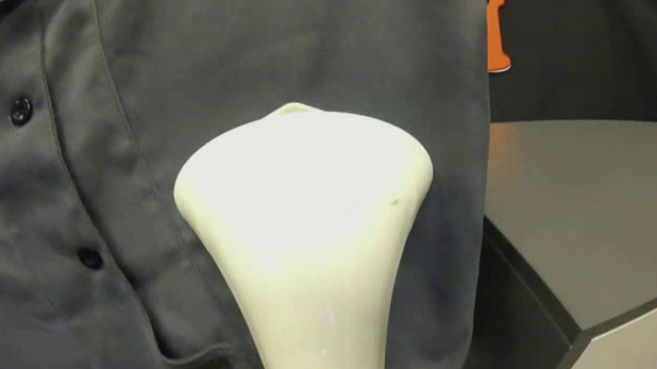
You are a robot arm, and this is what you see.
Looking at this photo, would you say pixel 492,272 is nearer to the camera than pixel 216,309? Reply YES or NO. NO
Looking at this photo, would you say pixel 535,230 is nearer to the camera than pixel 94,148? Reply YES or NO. NO
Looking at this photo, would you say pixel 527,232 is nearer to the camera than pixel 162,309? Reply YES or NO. NO
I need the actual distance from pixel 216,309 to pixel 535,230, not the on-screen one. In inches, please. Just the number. 8.1
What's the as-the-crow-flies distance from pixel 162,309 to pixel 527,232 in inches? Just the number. 9.0
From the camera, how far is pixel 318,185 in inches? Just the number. 4.6
